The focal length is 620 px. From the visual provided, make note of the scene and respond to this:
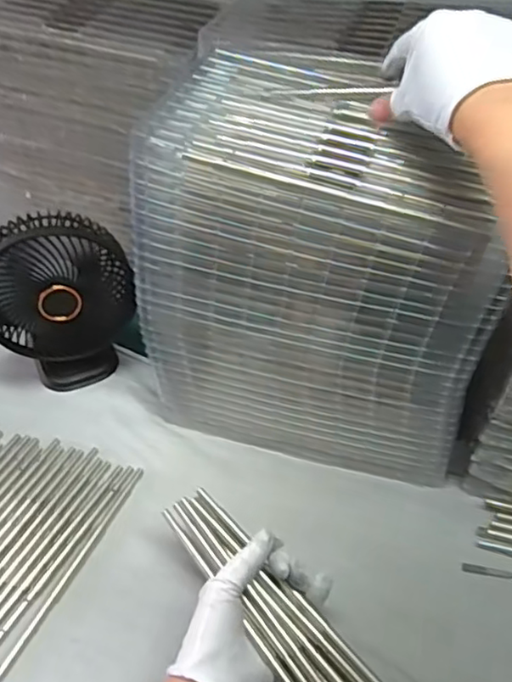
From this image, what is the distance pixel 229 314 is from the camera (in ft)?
1.662

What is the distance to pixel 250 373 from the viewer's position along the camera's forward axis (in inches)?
21.39

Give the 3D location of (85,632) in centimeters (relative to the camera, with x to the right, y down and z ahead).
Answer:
(-13.6, 23.3, 46.4)

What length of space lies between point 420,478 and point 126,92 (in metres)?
0.456

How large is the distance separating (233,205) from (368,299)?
11.7 centimetres

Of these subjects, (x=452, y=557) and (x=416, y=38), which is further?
(x=452, y=557)

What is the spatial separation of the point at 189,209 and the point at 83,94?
25.3 cm

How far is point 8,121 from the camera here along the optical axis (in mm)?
679

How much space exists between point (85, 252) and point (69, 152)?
0.418ft

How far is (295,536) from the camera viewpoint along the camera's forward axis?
1.748 ft

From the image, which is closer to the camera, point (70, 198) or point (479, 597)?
point (479, 597)

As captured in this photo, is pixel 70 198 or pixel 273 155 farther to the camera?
pixel 70 198

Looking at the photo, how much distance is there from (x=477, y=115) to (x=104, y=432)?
1.421 ft

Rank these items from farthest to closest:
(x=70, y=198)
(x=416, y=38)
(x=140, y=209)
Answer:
(x=70, y=198), (x=140, y=209), (x=416, y=38)

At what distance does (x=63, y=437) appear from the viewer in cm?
61.0

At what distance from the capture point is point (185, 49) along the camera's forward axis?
23.30 inches

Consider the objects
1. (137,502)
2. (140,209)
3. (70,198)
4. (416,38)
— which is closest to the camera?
(416,38)

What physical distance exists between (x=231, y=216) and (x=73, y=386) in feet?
1.019

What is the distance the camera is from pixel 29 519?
21.08 inches

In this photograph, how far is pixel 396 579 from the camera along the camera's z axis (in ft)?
1.644

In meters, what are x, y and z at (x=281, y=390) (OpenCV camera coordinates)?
(0.022, 0.045, 0.542)

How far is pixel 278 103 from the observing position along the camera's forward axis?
0.498m

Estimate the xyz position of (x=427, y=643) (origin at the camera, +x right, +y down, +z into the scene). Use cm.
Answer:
(13.2, 23.4, 45.8)
